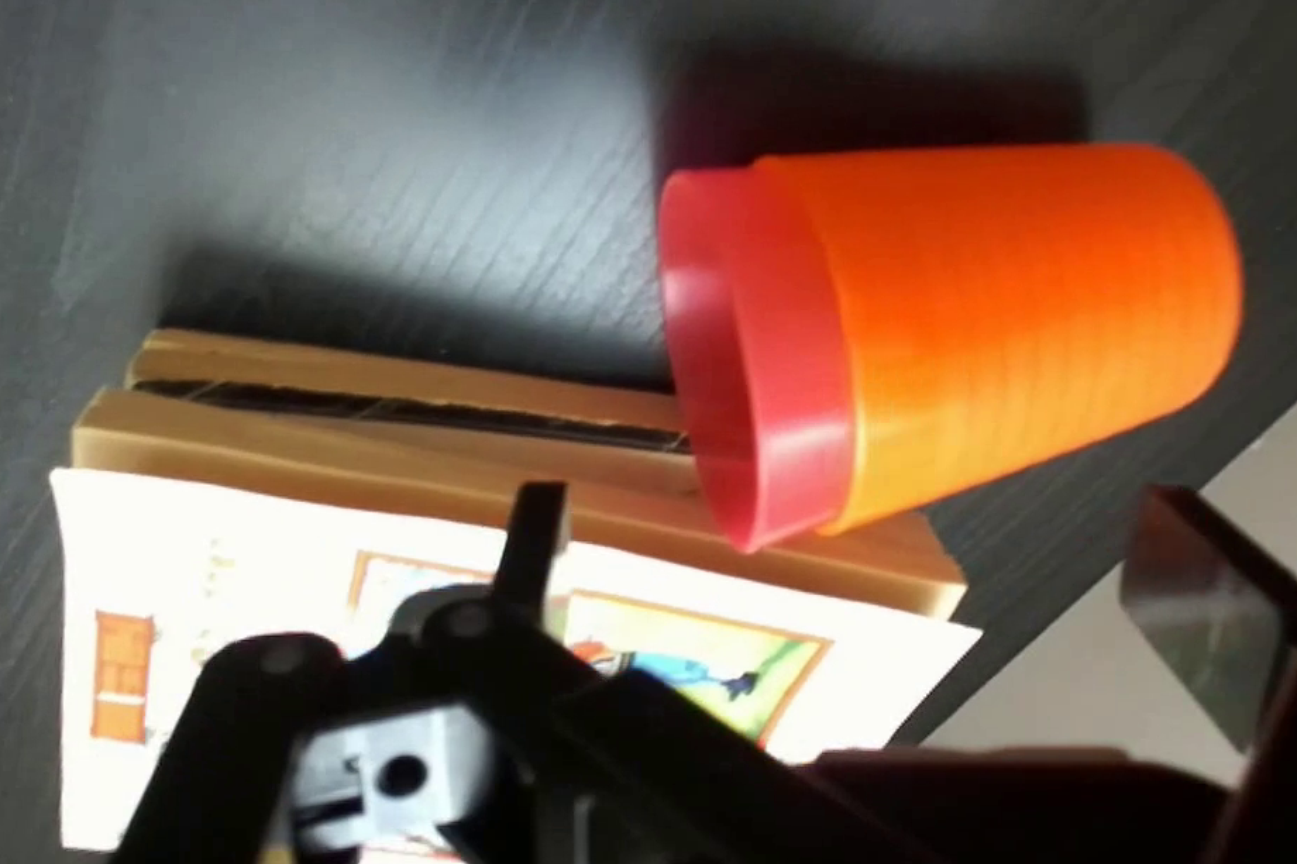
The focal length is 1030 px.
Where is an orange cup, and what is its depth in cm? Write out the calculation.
Location: (1021, 312)
Edges: (983, 148), (1042, 458)
Apparent size = √((1042 − 983)² + (458 − 148)²) = 316 px
Real size ≈ 6.2 cm
Distance from the camera = focal length × real size / apparent size = 1030 × 6.2 / 316 = 20.2 cm
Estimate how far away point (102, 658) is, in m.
0.233
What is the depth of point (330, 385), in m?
0.236
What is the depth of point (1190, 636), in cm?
14.0
